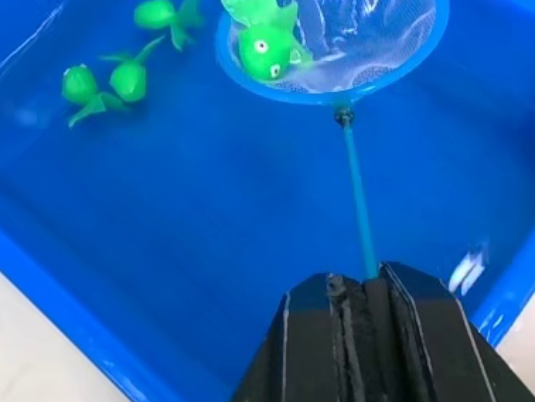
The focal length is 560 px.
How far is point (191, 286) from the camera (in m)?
0.230
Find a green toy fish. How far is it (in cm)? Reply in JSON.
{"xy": [269, 47], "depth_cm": 18.9}
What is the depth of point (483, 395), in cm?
6.0
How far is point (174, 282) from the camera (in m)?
0.232
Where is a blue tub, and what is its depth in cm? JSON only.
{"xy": [156, 227], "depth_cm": 24.3}
